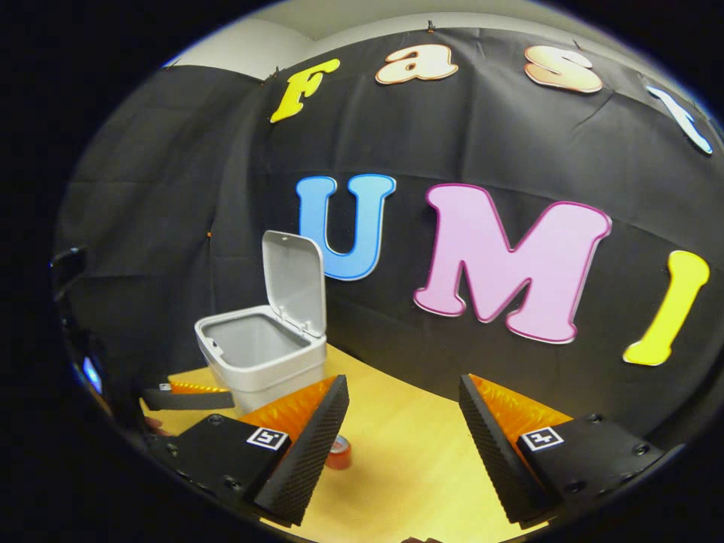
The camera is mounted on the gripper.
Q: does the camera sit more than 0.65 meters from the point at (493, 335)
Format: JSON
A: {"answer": false}
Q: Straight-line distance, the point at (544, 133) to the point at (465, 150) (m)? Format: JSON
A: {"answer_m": 0.170}
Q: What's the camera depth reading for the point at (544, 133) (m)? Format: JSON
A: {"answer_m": 0.275}
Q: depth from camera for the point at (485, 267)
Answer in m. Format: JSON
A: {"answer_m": 0.397}
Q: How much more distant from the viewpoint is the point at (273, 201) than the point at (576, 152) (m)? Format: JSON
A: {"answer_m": 0.538}
